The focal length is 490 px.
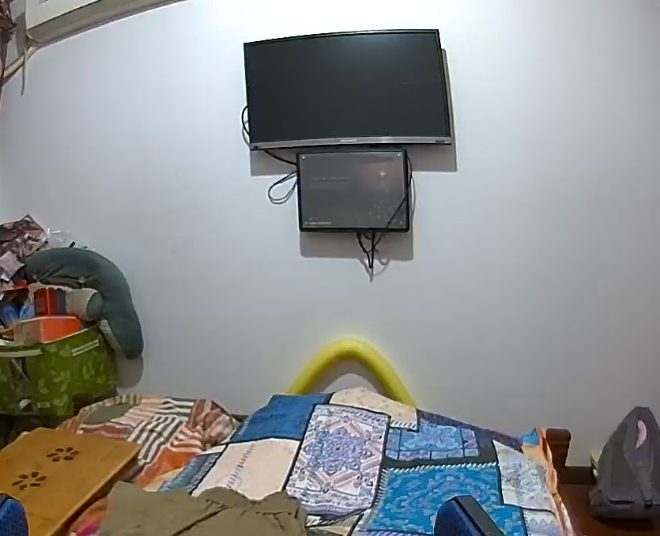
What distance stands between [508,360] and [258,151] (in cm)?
121.7

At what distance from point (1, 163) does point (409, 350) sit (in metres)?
2.103

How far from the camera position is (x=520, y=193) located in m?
1.693

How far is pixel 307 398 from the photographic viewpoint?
1.113 meters

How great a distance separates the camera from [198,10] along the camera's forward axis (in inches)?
71.38

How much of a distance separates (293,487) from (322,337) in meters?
1.045

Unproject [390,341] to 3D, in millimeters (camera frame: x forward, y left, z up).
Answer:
(1819, -231, -269)

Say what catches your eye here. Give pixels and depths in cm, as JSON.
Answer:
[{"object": "wooden lap desk", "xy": [30, 483], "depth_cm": 80.3}, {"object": "grey backpack", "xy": [631, 467], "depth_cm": 142.6}, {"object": "TV", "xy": [346, 88], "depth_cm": 169.2}]

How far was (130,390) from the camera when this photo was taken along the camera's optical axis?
1.992m

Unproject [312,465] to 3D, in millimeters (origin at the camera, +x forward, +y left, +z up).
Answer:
(877, 26, -371)

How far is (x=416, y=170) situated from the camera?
174.7cm

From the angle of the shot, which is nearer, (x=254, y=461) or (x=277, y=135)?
(x=254, y=461)

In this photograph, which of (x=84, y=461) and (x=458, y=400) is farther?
(x=458, y=400)

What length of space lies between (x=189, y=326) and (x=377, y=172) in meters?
0.968

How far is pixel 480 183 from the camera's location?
171.6cm

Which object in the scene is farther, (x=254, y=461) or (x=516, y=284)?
(x=516, y=284)

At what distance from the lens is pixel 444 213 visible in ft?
5.731

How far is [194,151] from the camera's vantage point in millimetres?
1872
